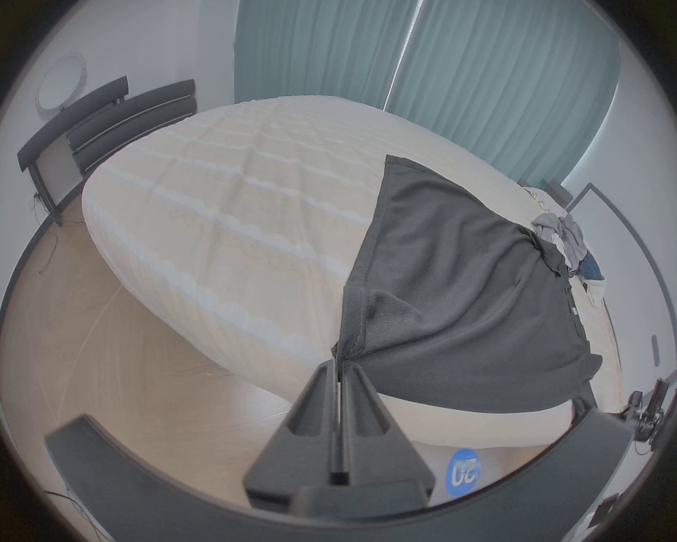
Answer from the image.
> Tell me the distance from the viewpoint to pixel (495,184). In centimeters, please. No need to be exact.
56 centimeters
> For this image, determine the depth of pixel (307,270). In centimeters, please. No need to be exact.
15 centimeters
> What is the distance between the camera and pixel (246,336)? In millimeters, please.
124 millimeters
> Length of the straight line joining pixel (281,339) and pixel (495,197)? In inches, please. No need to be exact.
27 inches
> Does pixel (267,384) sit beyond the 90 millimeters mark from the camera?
yep
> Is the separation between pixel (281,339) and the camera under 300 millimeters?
yep
